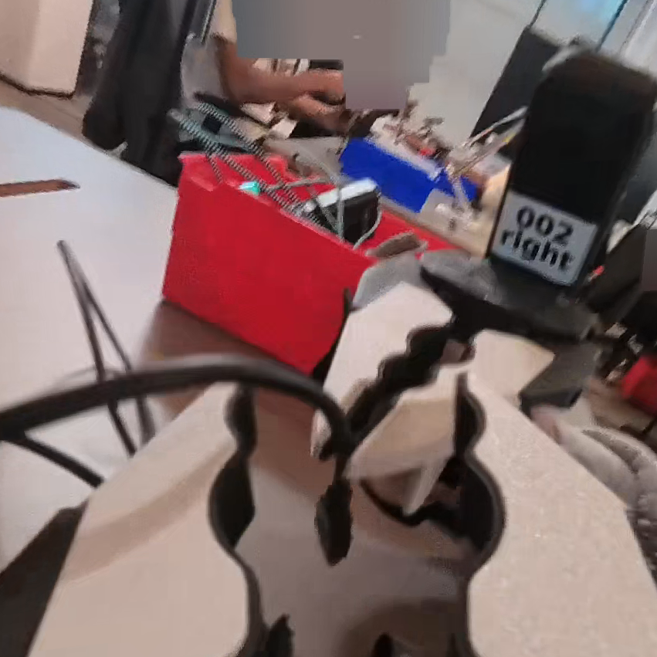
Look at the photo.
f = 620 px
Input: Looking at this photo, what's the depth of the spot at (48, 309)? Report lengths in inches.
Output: Maybe 15.6 inches.
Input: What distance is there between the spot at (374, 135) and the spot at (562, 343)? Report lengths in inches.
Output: Best guess: 95.8 inches.
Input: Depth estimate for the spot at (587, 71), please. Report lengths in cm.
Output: It's about 22.9 centimeters away.
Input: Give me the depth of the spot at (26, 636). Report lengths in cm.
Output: 6.9 centimeters from the camera.
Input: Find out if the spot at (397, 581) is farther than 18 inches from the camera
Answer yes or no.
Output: No.
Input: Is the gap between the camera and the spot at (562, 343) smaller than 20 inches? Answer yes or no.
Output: Yes.
